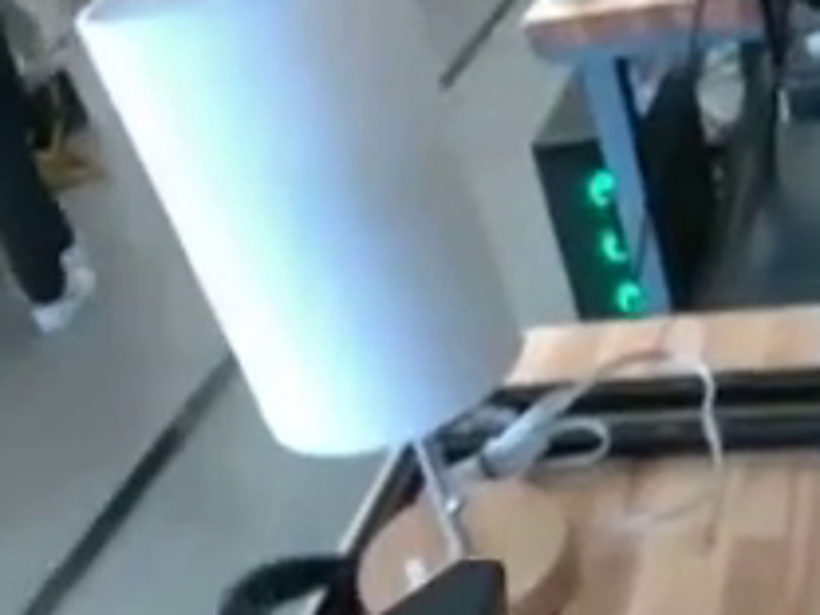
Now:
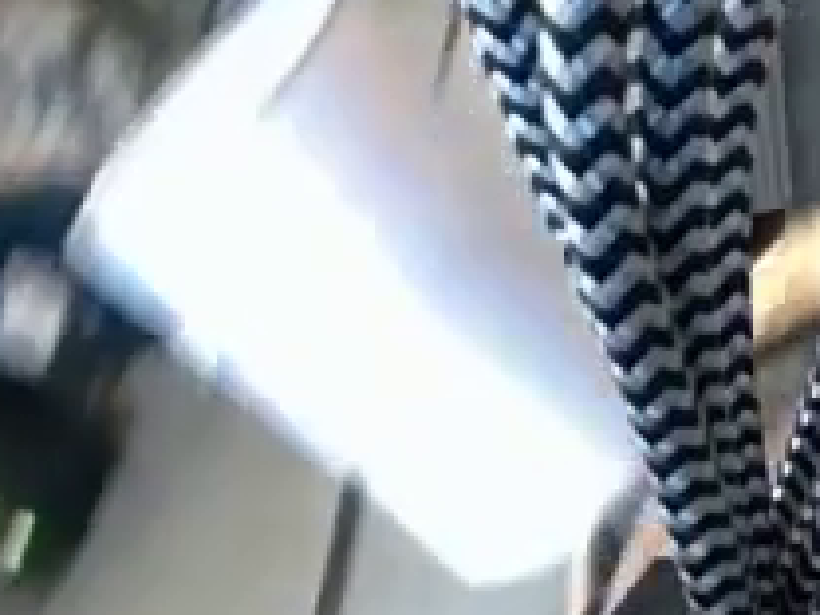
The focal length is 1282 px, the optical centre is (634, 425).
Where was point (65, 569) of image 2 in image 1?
out of view
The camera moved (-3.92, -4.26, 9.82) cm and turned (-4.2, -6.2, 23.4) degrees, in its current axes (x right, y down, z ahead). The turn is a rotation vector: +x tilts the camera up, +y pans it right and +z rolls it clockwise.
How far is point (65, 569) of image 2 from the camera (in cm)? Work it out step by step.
In image 1: out of view, so can't triangulate
Depth ~ 357.9 cm
